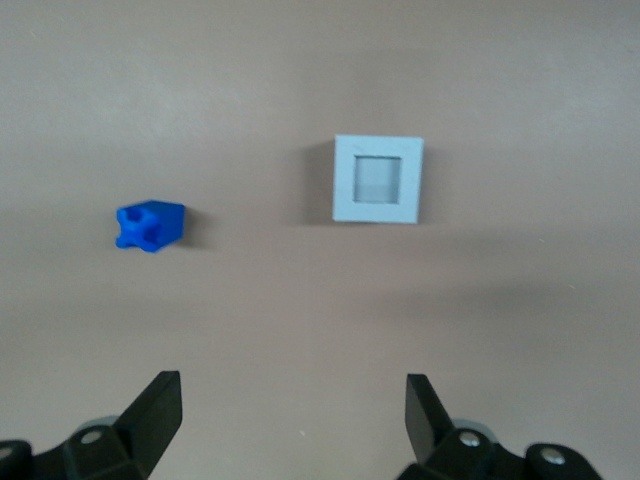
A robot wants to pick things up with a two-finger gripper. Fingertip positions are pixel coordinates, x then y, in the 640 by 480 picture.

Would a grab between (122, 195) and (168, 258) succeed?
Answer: Yes

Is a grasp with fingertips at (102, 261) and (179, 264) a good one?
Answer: No

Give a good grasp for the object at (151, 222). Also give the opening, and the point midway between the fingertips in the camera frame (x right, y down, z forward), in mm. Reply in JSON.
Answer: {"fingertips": [[118, 201], [168, 254]], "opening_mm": 80, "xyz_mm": [-204, -14, 434]}

